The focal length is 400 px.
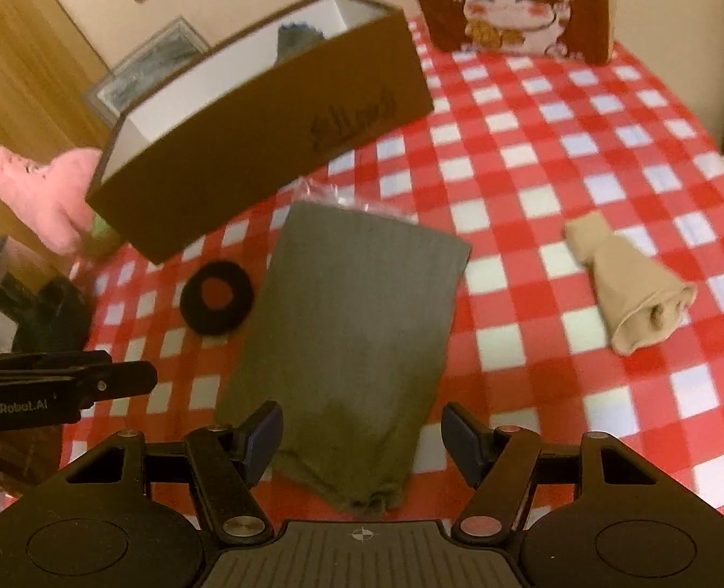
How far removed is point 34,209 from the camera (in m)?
0.380

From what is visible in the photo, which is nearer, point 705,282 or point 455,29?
point 705,282

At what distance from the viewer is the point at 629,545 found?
0.043 metres

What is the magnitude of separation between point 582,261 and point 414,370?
0.428 feet

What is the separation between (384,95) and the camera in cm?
35.1

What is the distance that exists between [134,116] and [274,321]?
1.429ft

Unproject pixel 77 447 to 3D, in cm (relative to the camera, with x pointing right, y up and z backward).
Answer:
(-28.5, -14.9, -30.8)

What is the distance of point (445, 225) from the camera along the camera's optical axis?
0.295 meters

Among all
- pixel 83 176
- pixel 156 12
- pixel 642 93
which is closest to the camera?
pixel 642 93

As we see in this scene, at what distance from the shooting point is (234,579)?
42 mm

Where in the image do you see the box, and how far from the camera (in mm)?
(276,145), 355 mm

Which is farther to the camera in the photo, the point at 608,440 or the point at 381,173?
the point at 381,173

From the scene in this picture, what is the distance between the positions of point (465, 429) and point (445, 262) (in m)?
0.171

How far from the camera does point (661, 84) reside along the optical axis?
0.969 ft

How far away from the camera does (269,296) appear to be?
0.282 meters

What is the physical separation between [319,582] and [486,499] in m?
0.034

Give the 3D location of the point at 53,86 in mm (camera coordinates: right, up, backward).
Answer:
(-524, 364, -469)

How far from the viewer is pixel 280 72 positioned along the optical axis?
302 millimetres
